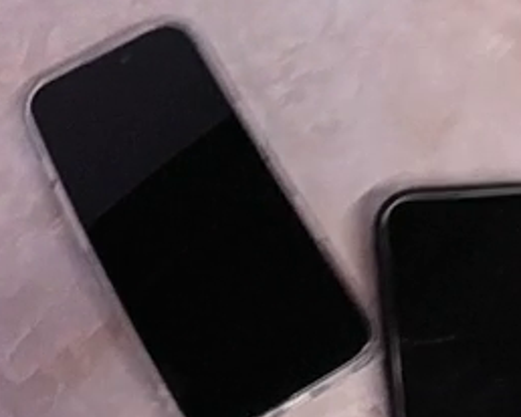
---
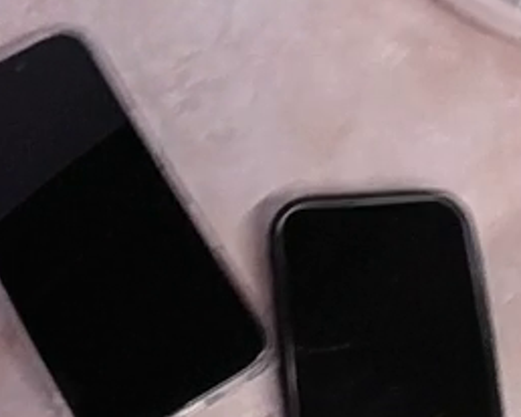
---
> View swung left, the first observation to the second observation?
no
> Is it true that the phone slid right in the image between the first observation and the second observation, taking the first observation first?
no
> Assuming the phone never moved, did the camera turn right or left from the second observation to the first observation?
left
